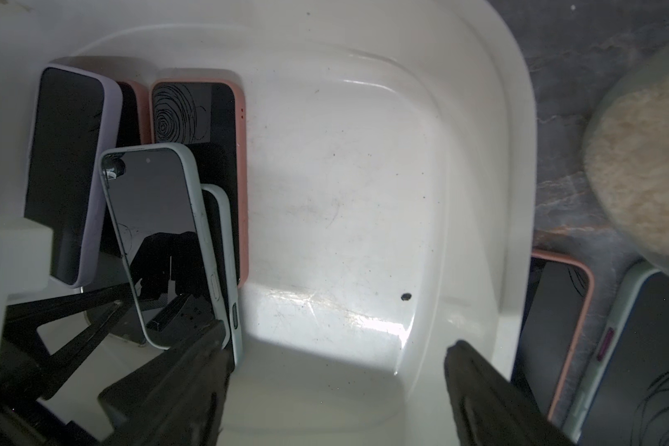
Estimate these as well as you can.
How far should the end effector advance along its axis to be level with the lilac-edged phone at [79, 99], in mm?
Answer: 147 millimetres
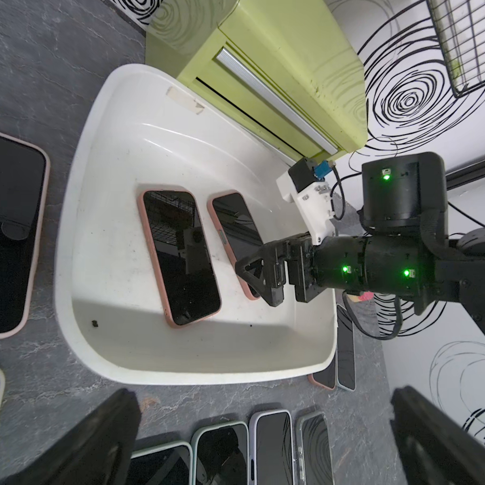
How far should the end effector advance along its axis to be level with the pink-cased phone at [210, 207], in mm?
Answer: 295 millimetres
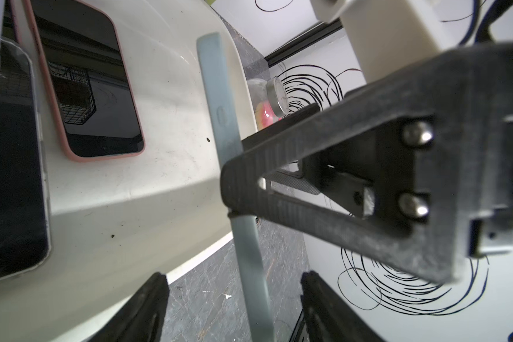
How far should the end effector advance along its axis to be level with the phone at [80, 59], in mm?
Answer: 146 millimetres
